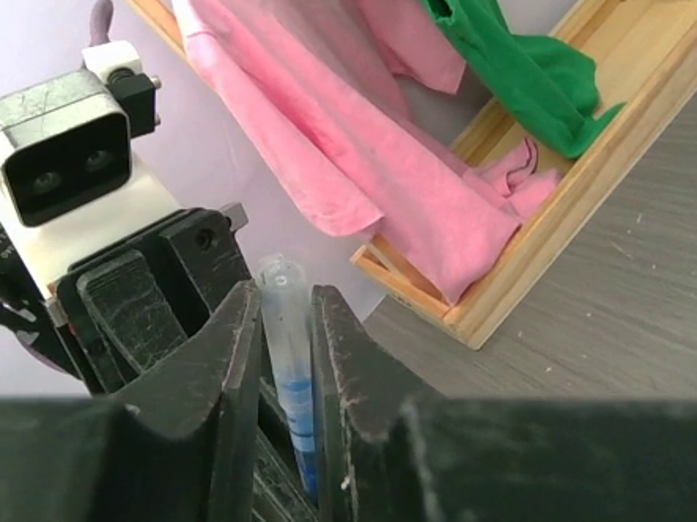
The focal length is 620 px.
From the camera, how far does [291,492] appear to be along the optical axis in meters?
0.18

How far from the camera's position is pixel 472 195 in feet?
2.06

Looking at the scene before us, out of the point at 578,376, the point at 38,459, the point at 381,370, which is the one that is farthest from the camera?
the point at 578,376

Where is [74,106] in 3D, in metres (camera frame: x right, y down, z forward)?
(-0.085, -0.048, 0.182)

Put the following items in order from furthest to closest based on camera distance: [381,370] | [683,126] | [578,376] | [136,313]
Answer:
[683,126], [578,376], [136,313], [381,370]

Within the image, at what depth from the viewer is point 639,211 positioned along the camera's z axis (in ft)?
2.12

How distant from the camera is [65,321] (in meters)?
0.20

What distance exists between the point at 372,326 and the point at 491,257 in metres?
0.22

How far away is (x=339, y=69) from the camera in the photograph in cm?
59.4

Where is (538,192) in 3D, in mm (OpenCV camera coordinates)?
(215, -78, 717)

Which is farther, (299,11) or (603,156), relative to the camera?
(603,156)

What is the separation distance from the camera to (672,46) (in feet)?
2.50

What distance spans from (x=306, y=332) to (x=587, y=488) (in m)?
0.11

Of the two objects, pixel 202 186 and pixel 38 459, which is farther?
pixel 202 186

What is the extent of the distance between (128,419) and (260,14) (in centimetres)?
51.4

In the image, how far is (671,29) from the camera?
78.2cm

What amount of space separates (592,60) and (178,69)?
539 millimetres

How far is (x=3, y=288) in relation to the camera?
0.840ft

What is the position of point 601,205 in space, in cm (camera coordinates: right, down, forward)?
(27.0, -6.1, 68.3)

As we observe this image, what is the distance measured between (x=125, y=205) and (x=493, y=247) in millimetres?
479

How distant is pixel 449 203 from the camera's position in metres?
0.61

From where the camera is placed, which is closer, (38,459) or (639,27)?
(38,459)

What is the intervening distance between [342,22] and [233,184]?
23.2 cm
